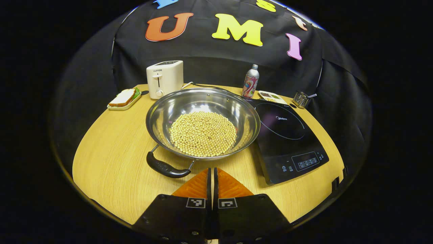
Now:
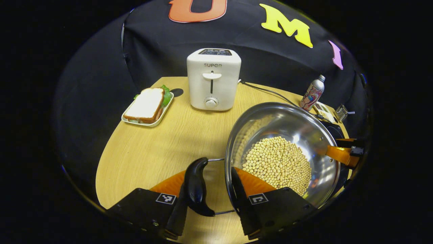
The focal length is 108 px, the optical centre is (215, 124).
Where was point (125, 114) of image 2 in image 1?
[110, 102]
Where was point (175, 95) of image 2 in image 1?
[142, 94]
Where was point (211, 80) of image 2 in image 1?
[157, 79]
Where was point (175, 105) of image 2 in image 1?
[141, 99]
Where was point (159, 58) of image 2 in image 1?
[137, 70]
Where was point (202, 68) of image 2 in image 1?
[152, 72]
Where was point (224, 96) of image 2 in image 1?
[167, 88]
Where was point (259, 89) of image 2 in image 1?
[205, 87]
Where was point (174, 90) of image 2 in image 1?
[143, 91]
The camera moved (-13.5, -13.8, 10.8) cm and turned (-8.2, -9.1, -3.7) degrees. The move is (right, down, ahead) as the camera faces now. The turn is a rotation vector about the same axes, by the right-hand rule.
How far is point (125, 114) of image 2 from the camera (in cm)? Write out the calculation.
Match in image 1: (110, 102)
Lens distortion: too large to triangulate
Depth ≈ 21.5 cm
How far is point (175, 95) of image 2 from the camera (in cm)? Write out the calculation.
Match in image 1: (142, 94)
Lens distortion: too large to triangulate
Depth ≈ 32.9 cm
